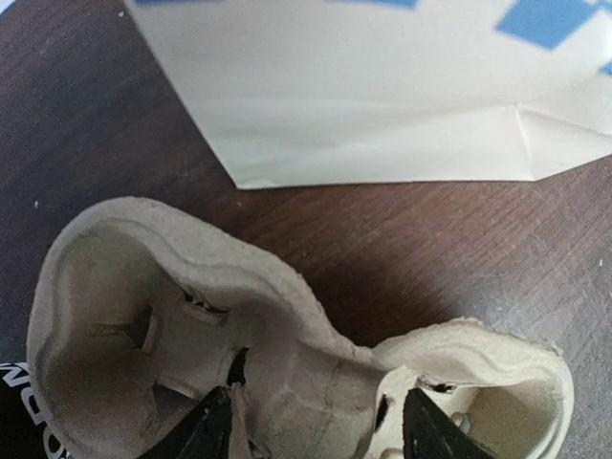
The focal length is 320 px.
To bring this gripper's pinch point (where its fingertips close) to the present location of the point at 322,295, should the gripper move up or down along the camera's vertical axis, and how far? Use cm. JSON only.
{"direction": "up", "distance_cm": 2.9}

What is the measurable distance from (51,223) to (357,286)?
0.511 feet

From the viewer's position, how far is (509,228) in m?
0.140

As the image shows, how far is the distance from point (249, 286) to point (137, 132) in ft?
0.340

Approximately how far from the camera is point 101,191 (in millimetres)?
130

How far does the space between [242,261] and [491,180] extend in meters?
0.126

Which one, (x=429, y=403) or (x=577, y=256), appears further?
(x=577, y=256)

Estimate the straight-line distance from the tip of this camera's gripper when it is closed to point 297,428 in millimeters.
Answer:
13

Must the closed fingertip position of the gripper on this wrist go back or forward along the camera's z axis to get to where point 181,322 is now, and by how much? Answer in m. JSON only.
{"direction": "forward", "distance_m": 0.032}

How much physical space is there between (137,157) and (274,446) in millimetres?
133

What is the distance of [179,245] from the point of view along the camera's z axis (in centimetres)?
8.5

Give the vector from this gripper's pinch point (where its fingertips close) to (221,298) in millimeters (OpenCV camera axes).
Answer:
(-32, -33, 8)

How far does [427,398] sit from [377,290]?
5.8 cm

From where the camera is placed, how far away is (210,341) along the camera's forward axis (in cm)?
12.5

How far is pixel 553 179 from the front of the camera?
144mm

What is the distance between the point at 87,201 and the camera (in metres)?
0.130

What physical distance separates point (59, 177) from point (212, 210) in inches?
3.59

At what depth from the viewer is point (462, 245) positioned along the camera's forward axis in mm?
138

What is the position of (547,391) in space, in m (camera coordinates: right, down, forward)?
(0.092, 0.060, 0.094)

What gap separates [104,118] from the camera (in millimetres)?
133

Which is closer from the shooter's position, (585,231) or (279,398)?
(279,398)

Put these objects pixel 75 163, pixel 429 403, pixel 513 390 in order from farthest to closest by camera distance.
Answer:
pixel 75 163 > pixel 513 390 > pixel 429 403

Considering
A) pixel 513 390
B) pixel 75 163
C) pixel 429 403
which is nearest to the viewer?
pixel 429 403

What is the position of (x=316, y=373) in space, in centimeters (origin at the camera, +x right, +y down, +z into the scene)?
(0.1, 3.8, 8.6)

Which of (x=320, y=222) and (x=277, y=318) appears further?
(x=320, y=222)

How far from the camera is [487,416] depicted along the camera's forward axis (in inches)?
4.71

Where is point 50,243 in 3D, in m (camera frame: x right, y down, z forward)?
(-0.135, 0.002, 0.127)
